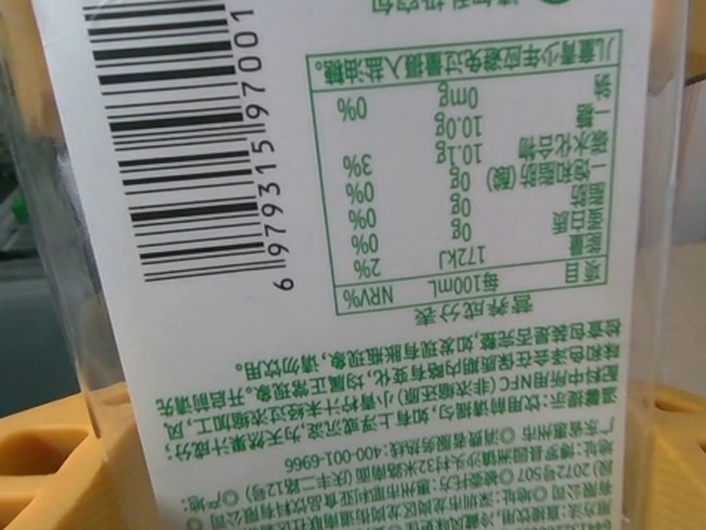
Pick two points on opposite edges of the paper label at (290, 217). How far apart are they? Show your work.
Real span ≈ 5.3 cm
Edge pixels: (85, 217), (637, 217)
Span in pixels = 637 − 85 = 552 px
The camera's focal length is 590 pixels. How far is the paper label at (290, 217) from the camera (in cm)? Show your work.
Depth = focal length × real span / span in pixels = 590 × 5.3 / 552 = 5.7 cm
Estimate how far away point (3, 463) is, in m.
0.07
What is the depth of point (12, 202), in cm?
98.5
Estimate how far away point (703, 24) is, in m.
0.07
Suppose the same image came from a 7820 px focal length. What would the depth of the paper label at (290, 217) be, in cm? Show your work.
Depth = focal length × real span / span in pixels = 7820 × 5.3 / 552 = 75.1 cm
